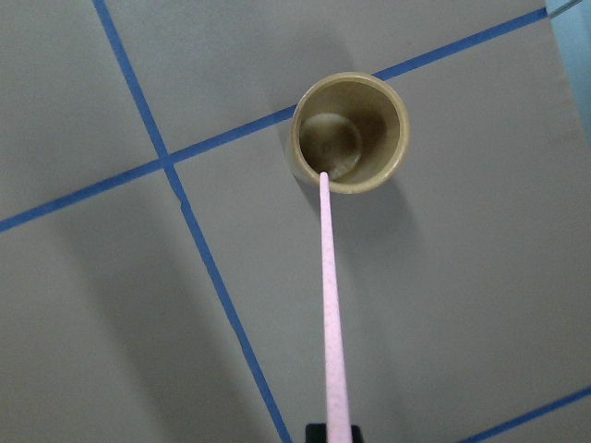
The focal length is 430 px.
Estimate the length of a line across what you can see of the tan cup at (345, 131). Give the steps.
Physical size ≈ 8.4 cm
Opposite edges: (294, 114), (405, 151)
Size in the image = √((405 - 294)² + (151 - 114)²) = 117 px
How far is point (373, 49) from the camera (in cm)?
41.4
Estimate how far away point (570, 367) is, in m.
0.458
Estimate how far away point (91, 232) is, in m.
0.413
